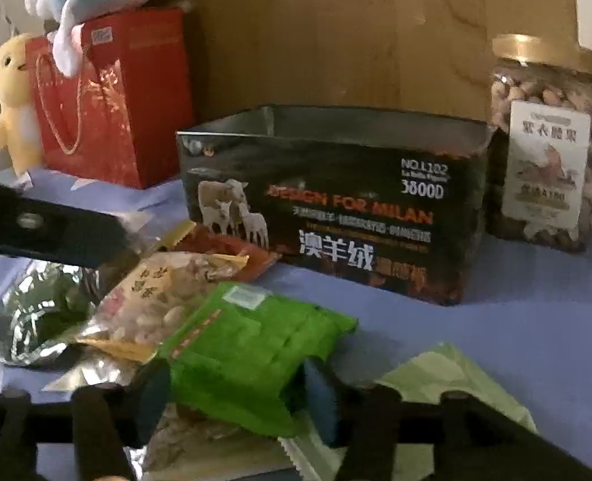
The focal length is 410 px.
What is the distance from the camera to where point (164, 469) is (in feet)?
0.46

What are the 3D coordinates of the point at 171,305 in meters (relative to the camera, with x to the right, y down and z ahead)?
(-0.061, 0.032, 0.197)

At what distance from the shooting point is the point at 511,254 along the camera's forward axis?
271 millimetres

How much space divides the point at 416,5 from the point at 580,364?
1.083 ft

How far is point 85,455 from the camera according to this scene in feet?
0.19

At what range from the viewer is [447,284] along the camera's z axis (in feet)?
0.72

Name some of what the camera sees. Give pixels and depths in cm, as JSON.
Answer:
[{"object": "green snack packet", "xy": [256, 352], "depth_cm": 15.5}, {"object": "blue cloth", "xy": [525, 312], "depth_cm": 21.3}, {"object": "black box", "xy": [335, 211], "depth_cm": 23.9}]

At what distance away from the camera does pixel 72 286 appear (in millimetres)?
215

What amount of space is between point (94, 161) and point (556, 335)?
48.5cm

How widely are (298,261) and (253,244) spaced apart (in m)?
0.04

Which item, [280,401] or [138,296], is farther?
[138,296]

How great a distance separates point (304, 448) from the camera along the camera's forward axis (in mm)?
131

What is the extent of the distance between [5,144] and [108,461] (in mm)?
643

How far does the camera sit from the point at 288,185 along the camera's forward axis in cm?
25.0

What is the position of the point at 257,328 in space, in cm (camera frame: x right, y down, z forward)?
(-1.6, 3.7, 17.3)

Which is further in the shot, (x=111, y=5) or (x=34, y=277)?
(x=111, y=5)

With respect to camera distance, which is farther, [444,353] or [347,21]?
[347,21]

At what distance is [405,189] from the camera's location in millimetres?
211
